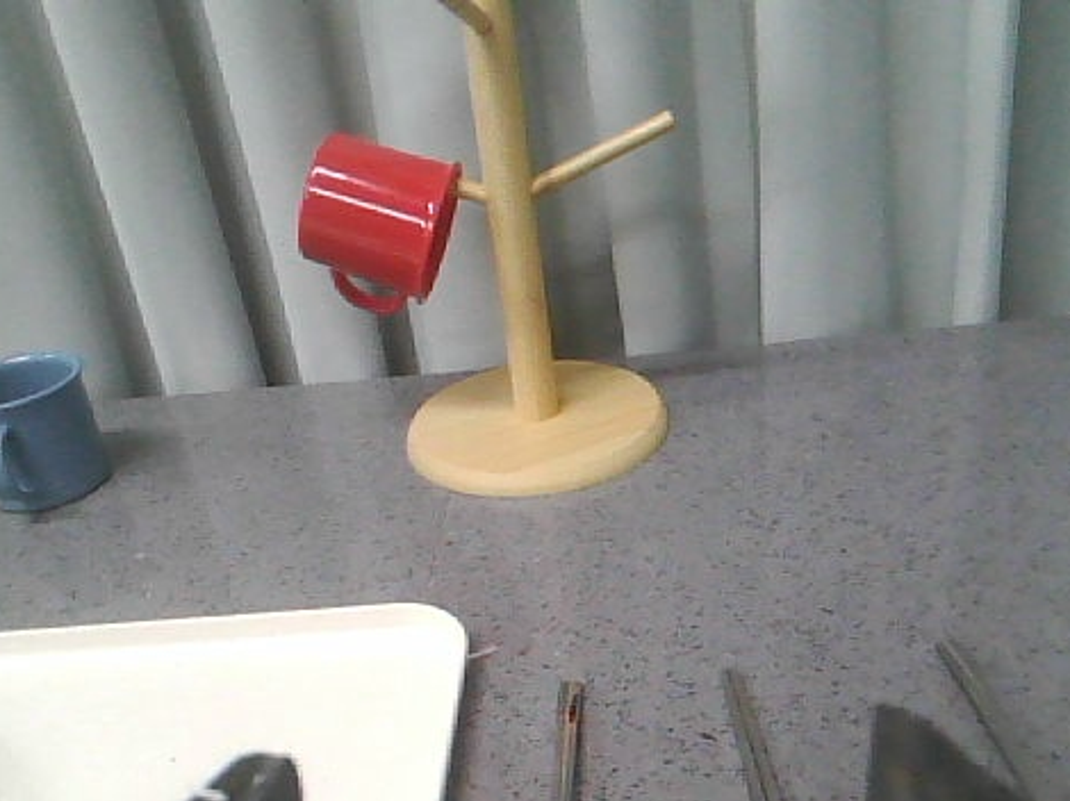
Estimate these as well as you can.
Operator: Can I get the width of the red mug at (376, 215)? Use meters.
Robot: 0.071 m
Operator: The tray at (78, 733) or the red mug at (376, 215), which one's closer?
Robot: the tray
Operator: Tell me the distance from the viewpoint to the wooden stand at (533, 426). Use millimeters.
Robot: 625 mm
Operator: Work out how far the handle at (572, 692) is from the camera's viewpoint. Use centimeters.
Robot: 44.5 cm
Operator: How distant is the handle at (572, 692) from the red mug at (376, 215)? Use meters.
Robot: 0.258 m
